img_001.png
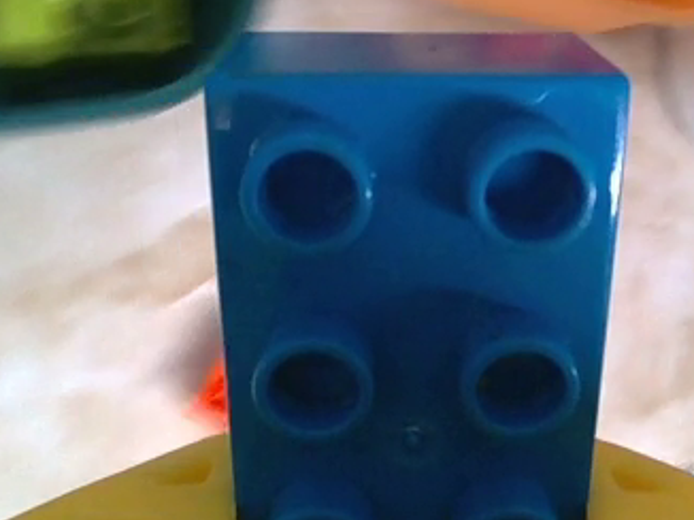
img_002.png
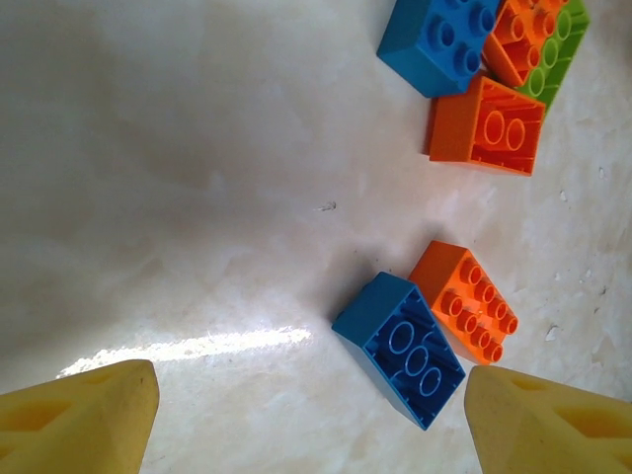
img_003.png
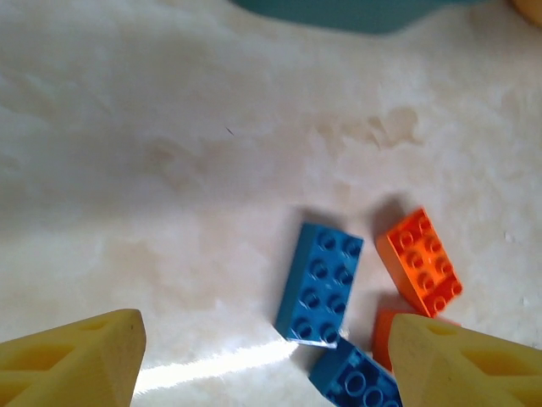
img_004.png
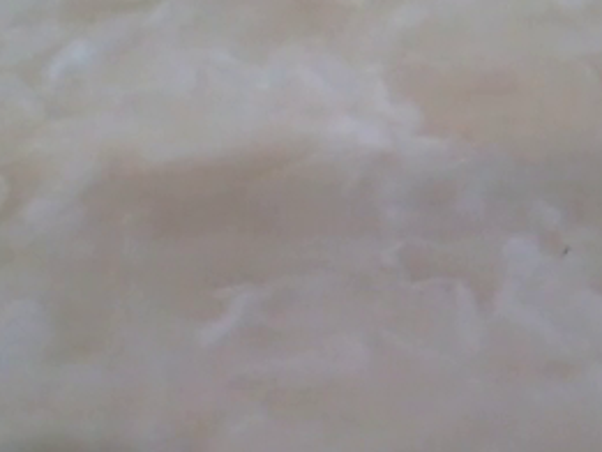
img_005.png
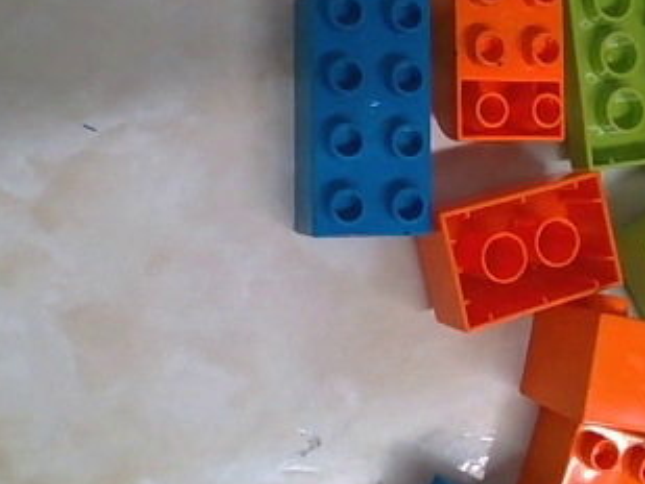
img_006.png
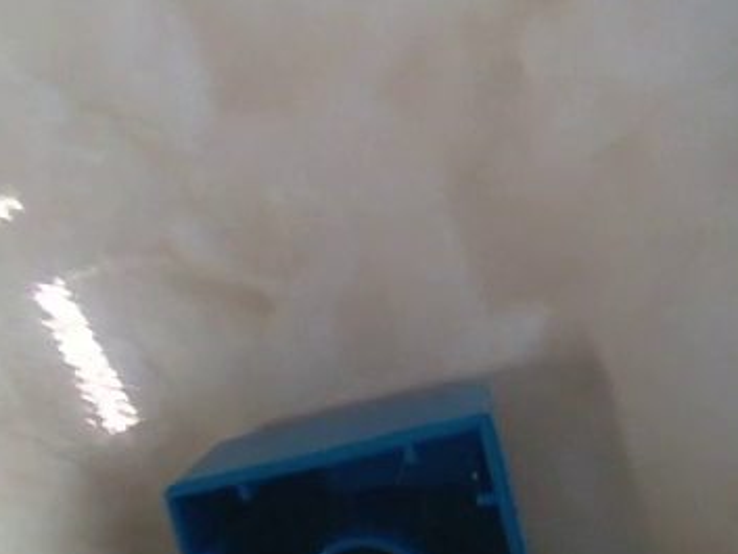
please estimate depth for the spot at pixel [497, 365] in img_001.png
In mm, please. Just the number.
73
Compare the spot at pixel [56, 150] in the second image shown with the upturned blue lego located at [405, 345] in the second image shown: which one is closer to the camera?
spot at pixel [56, 150] in the second image shown
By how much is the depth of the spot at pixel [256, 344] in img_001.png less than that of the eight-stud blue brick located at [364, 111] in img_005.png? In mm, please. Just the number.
132
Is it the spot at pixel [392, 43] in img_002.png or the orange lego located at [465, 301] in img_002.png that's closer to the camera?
spot at pixel [392, 43] in img_002.png
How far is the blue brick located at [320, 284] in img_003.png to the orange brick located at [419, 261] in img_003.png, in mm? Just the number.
66
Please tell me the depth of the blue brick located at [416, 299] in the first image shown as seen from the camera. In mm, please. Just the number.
70
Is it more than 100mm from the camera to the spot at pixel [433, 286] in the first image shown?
No
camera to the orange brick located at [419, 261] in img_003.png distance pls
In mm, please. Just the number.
198
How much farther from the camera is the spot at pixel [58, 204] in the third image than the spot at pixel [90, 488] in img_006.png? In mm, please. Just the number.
55
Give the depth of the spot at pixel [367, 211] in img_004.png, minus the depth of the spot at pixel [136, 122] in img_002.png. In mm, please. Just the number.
105
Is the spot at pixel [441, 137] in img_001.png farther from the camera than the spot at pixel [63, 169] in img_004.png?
No
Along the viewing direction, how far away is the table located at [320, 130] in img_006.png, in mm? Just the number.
96
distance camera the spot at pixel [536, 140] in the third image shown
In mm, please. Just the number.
258
